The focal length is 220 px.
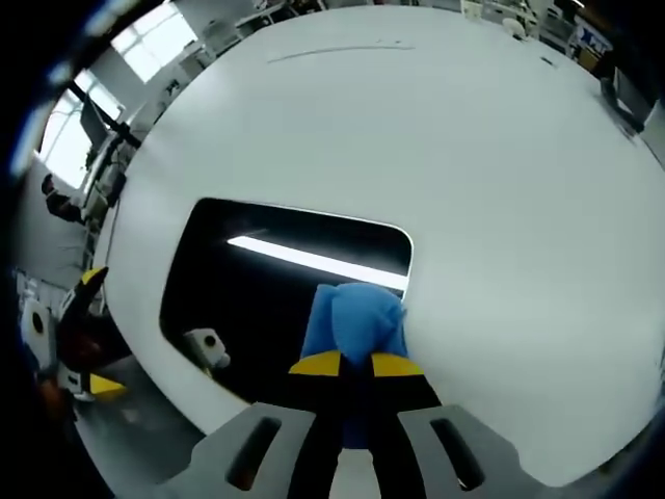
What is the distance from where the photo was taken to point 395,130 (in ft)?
0.58

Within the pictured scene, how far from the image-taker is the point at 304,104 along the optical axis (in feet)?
0.71

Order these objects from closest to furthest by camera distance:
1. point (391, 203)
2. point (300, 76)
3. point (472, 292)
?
point (472, 292), point (391, 203), point (300, 76)

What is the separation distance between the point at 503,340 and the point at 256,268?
189mm

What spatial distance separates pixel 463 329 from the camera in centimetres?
12.3

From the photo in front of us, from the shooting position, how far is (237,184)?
197 mm

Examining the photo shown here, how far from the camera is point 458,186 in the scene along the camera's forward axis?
0.494 feet

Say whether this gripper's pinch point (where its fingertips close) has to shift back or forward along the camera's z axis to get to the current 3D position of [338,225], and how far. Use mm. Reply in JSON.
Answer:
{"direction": "forward", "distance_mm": 27}

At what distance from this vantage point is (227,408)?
135mm

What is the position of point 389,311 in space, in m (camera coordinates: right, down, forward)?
(0.023, 0.031, 0.113)

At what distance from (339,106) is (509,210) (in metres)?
0.20

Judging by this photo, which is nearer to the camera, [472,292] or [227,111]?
[472,292]

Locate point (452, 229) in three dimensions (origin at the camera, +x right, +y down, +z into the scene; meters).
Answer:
(0.075, -0.018, 0.143)

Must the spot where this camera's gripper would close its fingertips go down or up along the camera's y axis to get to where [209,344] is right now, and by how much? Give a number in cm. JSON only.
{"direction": "down", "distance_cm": 2.3}

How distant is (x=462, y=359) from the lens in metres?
0.12

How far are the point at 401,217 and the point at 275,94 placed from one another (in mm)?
262

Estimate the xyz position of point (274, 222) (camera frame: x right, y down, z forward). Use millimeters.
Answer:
(-57, -25, 166)

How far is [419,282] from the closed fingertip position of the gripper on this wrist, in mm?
53

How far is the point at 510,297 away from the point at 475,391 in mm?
70

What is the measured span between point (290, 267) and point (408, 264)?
82mm

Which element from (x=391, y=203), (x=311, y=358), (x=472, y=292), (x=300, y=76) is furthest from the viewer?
(x=300, y=76)

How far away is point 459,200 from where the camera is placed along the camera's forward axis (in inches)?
5.81

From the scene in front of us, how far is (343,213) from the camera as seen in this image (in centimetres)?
16.2

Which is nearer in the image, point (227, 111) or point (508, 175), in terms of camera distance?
point (508, 175)

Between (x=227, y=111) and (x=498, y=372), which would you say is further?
(x=227, y=111)

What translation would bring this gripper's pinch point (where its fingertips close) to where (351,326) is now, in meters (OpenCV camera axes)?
(-0.009, -0.019, -0.022)

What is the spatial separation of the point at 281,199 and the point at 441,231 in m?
0.13
